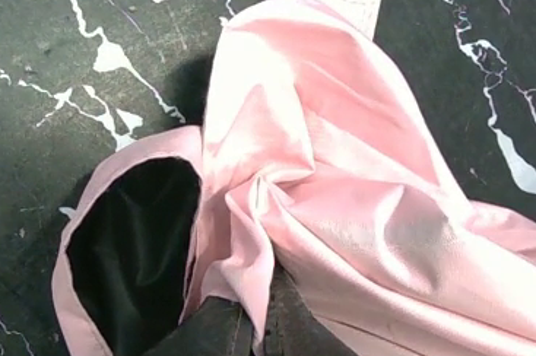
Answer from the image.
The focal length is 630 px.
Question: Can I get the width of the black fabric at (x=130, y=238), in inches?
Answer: Approx. 1.0 inches

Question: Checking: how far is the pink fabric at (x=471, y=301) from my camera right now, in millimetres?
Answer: Approx. 116 millimetres

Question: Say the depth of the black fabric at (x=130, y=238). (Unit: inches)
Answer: Approx. 5.2 inches

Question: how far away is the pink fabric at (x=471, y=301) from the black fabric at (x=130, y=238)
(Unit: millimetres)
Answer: Approx. 69 millimetres

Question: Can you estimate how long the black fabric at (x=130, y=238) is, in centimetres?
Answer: Approx. 4.0 centimetres

